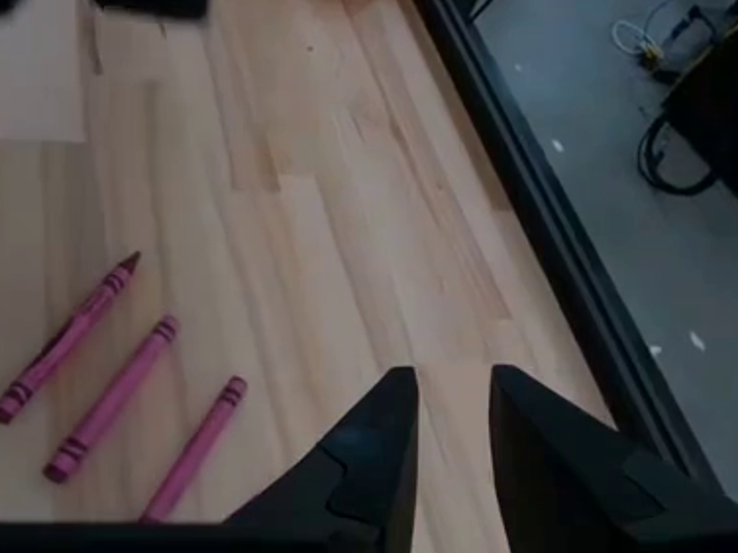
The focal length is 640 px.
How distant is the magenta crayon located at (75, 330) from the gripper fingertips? The magenta crayon located at (75, 330) is 205 mm away.
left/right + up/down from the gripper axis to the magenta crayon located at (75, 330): In the tool frame, pointing the fingers straight at the magenta crayon located at (75, 330) calls for a shift of 141 mm left and 52 mm down.
